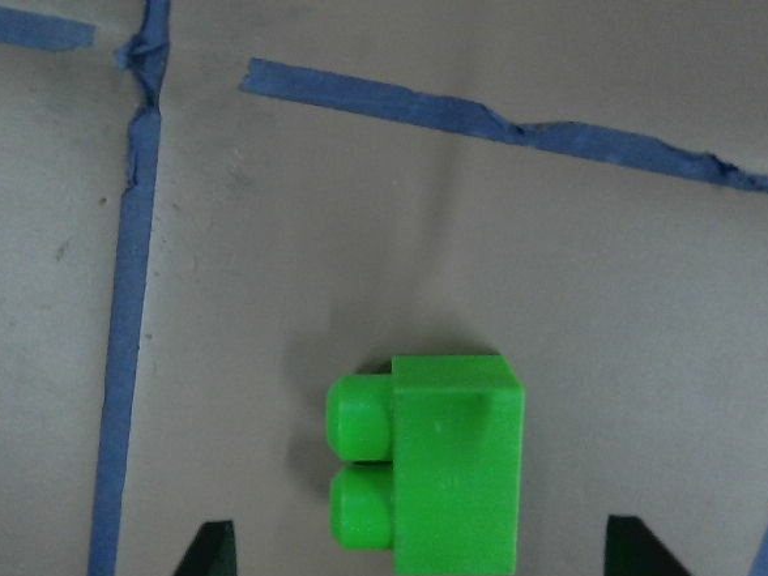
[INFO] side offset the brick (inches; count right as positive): 0.5
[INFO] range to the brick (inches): 7.0
